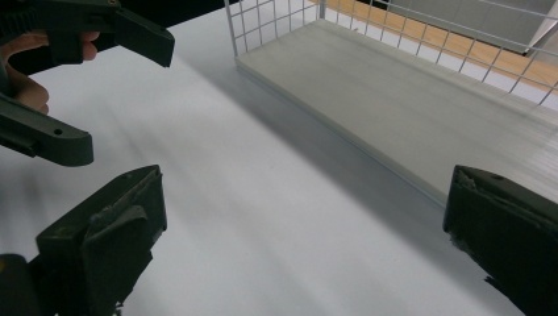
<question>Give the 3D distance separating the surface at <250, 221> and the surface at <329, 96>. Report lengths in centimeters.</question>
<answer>15.0 cm</answer>
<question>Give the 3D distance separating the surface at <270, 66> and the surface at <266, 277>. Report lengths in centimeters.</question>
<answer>23.4 cm</answer>
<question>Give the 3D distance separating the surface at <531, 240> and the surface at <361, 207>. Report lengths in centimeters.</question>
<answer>16.4 cm</answer>
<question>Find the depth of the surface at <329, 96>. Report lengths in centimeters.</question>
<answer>The camera is 29.1 cm from the surface at <329, 96>.</answer>
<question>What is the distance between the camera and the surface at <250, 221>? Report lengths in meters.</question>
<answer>I'd estimate 0.224 m.</answer>
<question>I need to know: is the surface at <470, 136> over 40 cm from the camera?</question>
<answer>No</answer>
